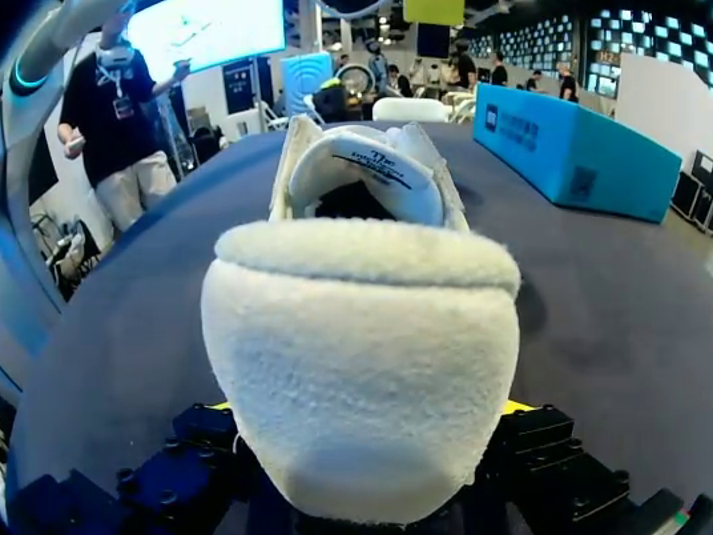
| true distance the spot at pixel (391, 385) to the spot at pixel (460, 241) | 1.1 inches |
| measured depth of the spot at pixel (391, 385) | 1.7 inches |
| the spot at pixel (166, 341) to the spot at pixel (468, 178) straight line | 15.5 inches |
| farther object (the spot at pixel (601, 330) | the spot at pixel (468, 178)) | the spot at pixel (468, 178) |
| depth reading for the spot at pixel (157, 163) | 38.7 inches |
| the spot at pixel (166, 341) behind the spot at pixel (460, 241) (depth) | 4.9 inches |
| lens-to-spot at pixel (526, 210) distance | 11.1 inches |
